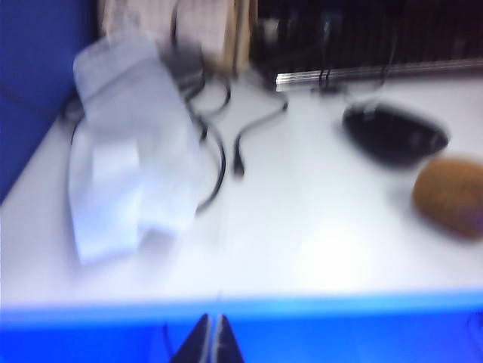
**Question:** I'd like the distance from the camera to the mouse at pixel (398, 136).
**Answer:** I'd estimate 31.7cm.

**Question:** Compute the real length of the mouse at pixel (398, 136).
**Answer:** I'd put the mouse at pixel (398, 136) at 10.3cm.

